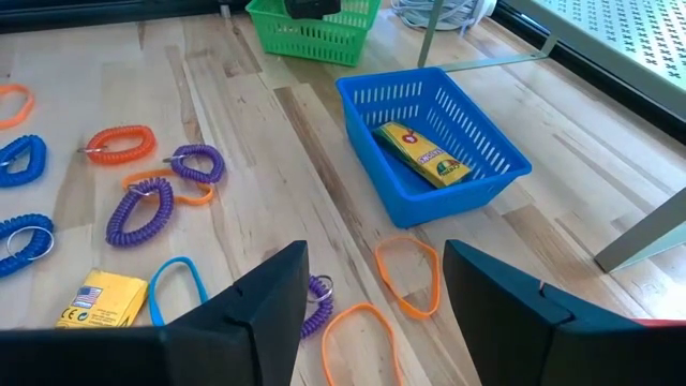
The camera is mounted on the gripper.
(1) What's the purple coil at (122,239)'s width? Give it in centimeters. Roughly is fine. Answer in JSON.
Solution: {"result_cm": 6}
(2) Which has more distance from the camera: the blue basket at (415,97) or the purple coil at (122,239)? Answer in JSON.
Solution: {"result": "blue basket"}
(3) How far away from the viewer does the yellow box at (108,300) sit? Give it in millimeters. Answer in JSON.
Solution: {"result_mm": 217}
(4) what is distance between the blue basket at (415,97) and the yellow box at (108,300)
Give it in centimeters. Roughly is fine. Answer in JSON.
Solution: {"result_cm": 31}
